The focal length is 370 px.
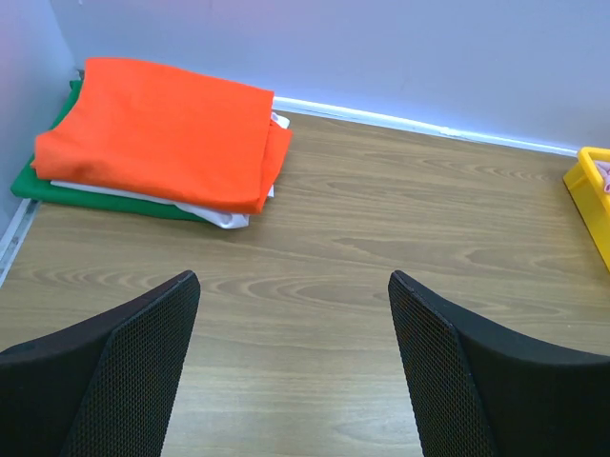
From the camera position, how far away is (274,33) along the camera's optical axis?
20.84 inches

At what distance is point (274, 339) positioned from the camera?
407 mm

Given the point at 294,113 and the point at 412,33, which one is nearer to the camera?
the point at 412,33

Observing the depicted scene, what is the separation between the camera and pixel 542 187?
0.620 metres

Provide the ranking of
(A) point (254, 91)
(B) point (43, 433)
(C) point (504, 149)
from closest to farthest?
(B) point (43, 433)
(A) point (254, 91)
(C) point (504, 149)

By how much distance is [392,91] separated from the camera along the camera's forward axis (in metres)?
0.604

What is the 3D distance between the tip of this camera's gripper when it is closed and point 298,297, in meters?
0.295

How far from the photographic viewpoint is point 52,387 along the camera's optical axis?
6.6cm

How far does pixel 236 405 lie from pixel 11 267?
284 mm

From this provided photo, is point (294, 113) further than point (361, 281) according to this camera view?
Yes

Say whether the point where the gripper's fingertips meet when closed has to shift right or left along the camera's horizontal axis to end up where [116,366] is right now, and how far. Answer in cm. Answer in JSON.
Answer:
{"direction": "left", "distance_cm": 3.9}

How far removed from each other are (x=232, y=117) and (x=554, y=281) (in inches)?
19.42

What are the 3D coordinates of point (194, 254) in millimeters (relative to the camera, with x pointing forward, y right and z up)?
(443, -134, -26)

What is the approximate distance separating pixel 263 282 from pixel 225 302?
50 mm

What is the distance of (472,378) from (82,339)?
8.4cm

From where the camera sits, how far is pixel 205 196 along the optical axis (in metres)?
0.398

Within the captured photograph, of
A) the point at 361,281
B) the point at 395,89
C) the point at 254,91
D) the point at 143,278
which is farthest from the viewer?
the point at 395,89

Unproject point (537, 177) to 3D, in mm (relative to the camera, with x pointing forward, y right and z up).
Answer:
(630, 392, 95)

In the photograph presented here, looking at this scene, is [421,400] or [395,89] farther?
[395,89]

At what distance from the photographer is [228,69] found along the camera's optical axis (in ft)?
1.904

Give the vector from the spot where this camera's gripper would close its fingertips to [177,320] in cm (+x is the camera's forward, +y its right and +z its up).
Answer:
(-2.3, -3.8, -1.1)

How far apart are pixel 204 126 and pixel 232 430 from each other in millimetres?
335

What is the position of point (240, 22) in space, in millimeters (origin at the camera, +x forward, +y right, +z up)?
(517, -93, 294)

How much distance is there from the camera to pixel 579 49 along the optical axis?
0.534 metres

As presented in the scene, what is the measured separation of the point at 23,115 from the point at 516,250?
0.683 m

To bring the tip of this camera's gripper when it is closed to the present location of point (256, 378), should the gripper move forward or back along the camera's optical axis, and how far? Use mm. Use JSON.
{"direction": "forward", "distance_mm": 235}

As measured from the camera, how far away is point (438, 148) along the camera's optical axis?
622 mm
